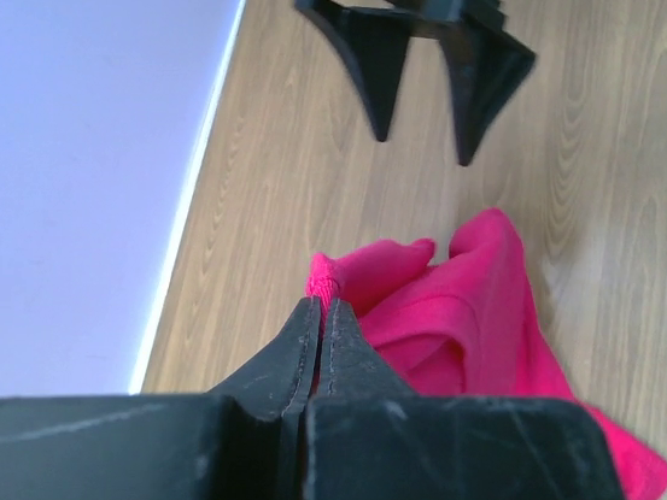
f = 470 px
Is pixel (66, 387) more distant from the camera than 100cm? No
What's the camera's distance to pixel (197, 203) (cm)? 71.4cm
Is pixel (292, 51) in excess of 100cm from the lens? No
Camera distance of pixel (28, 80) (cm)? 53.7cm
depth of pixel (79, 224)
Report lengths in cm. 60.5cm
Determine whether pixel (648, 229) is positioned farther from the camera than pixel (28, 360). No
